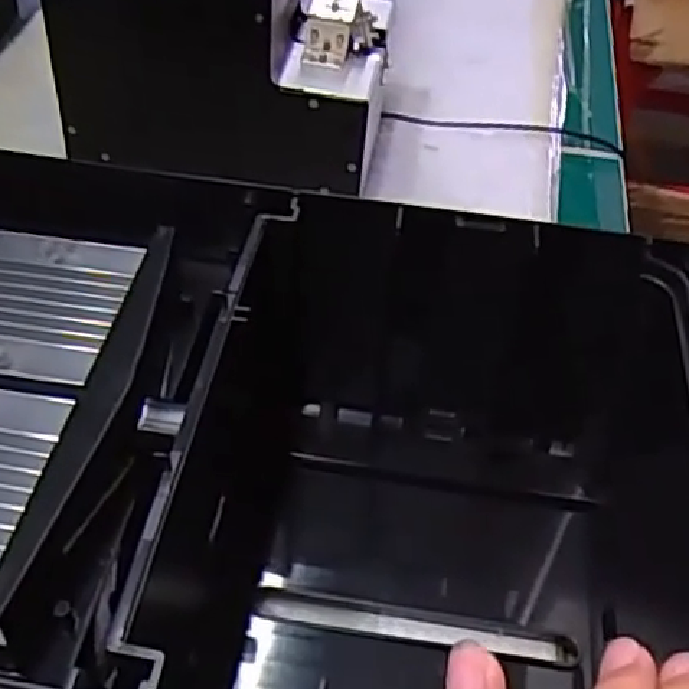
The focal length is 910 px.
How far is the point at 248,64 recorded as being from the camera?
1.575 ft

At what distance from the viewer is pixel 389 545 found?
0.515 meters

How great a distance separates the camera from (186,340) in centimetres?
33.5

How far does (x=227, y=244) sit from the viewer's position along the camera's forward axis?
0.351 metres

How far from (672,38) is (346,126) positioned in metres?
1.107

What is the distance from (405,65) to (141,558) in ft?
1.628

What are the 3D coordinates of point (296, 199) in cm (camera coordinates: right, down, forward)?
(-1.8, -5.3, 32.8)

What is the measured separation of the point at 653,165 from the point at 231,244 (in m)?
1.710

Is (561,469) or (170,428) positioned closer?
(170,428)

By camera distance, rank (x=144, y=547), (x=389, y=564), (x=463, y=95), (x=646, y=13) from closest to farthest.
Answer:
(x=144, y=547), (x=389, y=564), (x=463, y=95), (x=646, y=13)

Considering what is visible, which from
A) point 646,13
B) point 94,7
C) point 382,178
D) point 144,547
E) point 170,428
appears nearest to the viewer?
point 144,547

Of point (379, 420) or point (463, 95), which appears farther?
point (463, 95)

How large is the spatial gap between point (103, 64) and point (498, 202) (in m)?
0.260

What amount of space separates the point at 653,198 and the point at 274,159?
79.2 centimetres

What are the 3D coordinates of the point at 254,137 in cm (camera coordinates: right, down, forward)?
(-5.1, -11.8, 51.4)

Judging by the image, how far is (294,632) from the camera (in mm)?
352

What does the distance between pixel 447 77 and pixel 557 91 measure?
8.5 cm

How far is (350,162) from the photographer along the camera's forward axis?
20.37 inches

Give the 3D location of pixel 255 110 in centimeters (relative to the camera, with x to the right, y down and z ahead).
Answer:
(-4.9, -13.0, 49.9)

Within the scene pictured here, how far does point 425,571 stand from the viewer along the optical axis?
0.512 meters

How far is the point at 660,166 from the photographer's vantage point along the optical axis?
1.880 m

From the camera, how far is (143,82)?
0.498 metres

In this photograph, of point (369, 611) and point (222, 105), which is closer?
point (369, 611)
